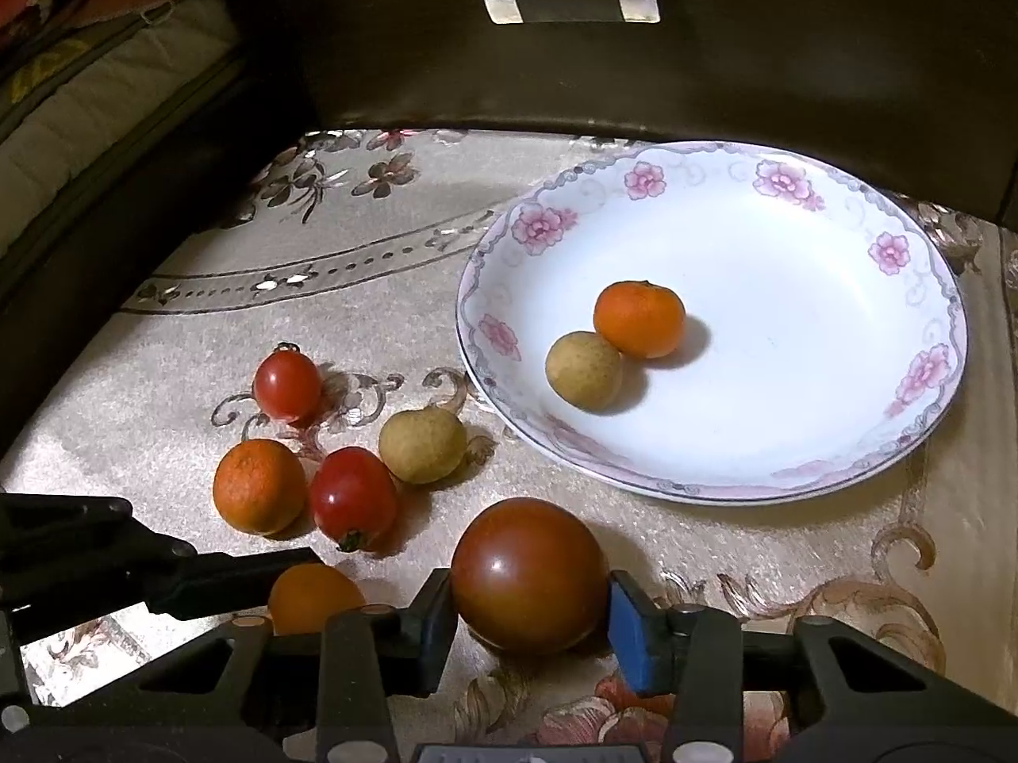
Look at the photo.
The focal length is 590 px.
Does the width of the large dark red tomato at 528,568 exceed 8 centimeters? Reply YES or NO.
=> NO.
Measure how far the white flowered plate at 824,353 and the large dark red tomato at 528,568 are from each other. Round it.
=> 14 centimeters.
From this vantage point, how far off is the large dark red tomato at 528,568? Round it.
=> 13 centimeters.
